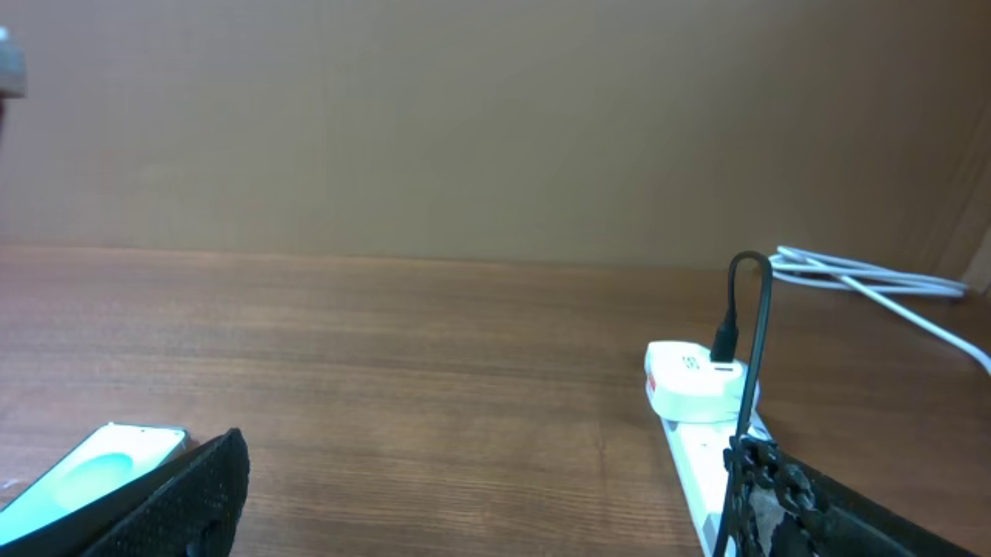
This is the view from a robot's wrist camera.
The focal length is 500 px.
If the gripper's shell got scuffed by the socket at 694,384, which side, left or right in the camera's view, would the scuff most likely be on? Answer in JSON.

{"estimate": "right"}

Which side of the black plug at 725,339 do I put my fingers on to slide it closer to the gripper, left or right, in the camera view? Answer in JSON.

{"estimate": "right"}

